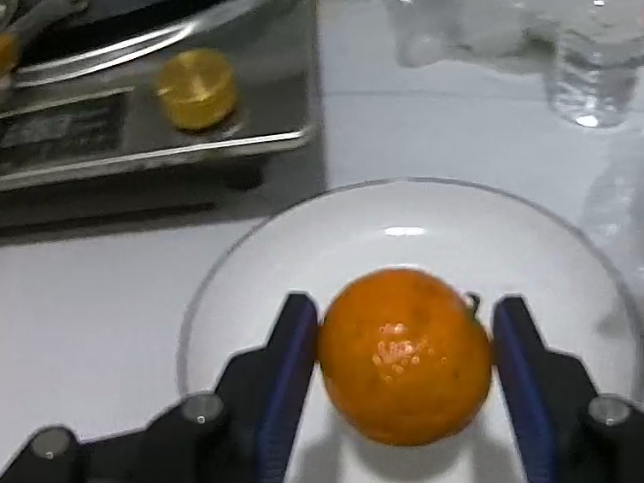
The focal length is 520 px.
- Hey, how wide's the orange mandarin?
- About 38 millimeters.
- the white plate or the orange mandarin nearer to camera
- The orange mandarin.
